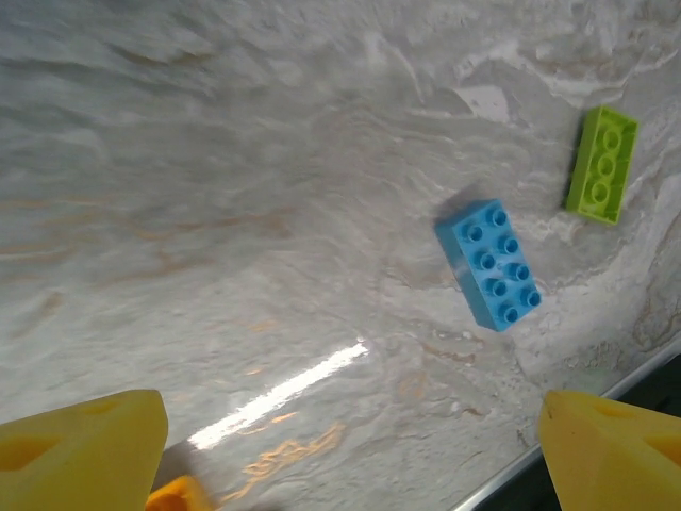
Question: Taking x to grow rightward, would the offset dx = x_object - x_centre for the blue brick seen at <486, 263> be negative or positive?
Answer: positive

Question: If the lime brick seen at <600, 166> had been mistakenly moved to exactly where the blue brick seen at <486, 263> is, which way would it need to go back in the image, right or left?
Answer: right

Question: If y counts upward from the bottom of the image, does max(y of the blue brick seen at <486, 263>, y of the lime brick seen at <600, 166>) equal the y of the blue brick seen at <486, 263>?
Answer: no

Question: Is the claim 'the lime brick seen at <600, 166> is not on the right side of the photo' correct?
Answer: no

